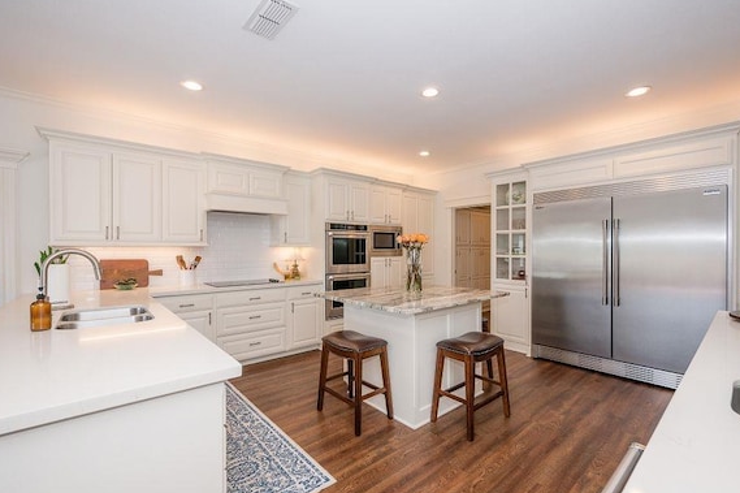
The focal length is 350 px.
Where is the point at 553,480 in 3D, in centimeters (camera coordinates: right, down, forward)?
(103, 131, 187)

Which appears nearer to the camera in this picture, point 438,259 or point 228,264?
point 228,264

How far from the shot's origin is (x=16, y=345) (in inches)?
54.6

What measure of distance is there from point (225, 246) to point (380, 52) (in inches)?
116

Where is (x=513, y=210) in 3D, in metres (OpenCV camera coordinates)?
(1.86, -0.47, 4.45)

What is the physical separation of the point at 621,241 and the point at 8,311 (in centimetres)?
478

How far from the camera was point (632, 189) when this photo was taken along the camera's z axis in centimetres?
334

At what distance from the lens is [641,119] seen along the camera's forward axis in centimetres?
361

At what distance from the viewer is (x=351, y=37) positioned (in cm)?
231

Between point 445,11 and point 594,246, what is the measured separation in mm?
2772

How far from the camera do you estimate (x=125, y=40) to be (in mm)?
2407

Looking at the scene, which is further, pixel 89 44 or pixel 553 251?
pixel 553 251

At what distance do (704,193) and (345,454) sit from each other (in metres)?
3.64

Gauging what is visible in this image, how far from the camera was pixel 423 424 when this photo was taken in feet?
8.28

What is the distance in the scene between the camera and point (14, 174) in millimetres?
3231

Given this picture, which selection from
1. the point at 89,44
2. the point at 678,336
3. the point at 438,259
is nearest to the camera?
the point at 89,44

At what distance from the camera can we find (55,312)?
2073 mm

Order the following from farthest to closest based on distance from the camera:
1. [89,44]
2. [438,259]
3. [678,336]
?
[438,259] → [678,336] → [89,44]

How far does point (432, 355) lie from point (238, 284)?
254cm

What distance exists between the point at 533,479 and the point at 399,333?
3.95ft

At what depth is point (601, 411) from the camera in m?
2.65

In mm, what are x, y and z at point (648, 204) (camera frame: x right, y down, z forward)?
(2660, -395, 3226)

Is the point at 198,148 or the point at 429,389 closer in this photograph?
the point at 429,389
